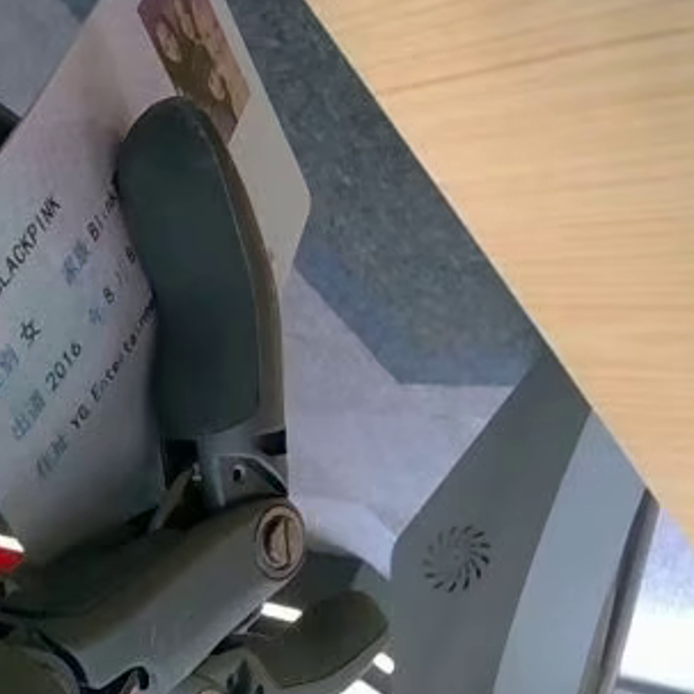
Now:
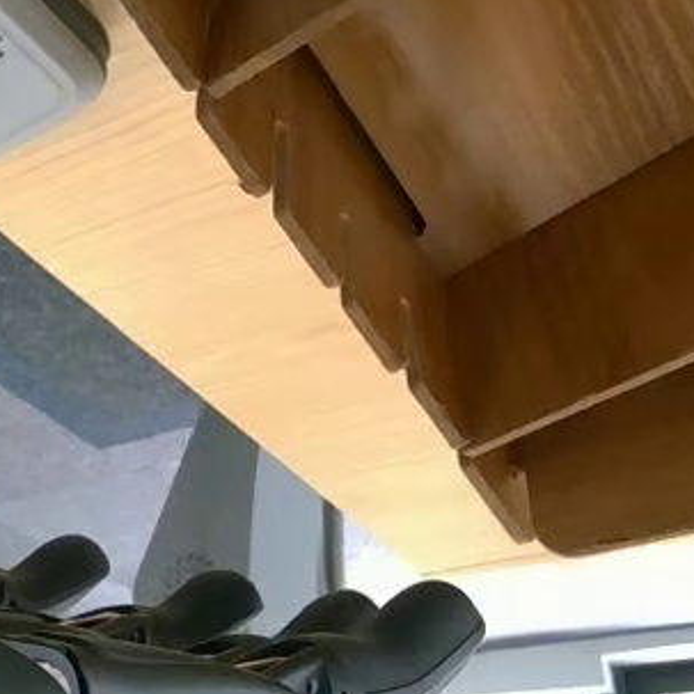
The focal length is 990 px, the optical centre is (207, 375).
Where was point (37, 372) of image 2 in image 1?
[357, 286]
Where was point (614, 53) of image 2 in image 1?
out of view
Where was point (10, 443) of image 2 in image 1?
[310, 351]
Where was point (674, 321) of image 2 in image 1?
out of view
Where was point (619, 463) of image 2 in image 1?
out of view
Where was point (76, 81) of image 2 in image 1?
out of view
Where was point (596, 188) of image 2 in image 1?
out of view
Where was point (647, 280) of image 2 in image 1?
out of view
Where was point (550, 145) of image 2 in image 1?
out of view
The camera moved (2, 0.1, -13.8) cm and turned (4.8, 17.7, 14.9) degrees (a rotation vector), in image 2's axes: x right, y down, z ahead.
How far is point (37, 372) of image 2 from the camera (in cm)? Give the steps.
Same point in image 1: (357, 286)
Lens distortion: small
Corrected for the turn = (357, 286) rotated by (-4.8, -17.7, -14.9) degrees = (35, 373)
Disparity in x = 35 - 37 = -2 px, too small to triangulate
Depth ≈ 207.8 cm
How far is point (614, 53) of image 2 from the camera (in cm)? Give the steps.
Same point in image 1: out of view, so can't triangulate
Depth ≈ 20.6 cm
